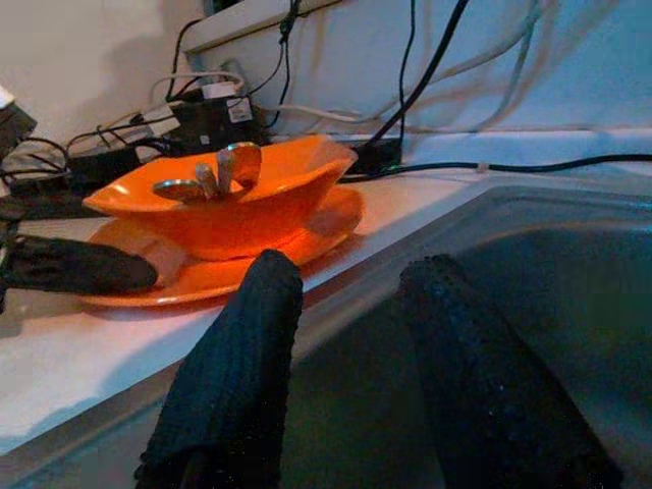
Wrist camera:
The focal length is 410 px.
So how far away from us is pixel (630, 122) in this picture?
13in, roughly.
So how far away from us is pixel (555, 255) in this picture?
11in, roughly.
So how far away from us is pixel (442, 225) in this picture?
11in, roughly.
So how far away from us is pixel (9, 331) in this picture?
9in, roughly.
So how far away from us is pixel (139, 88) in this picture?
29in, roughly.
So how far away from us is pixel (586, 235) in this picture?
11in, roughly.
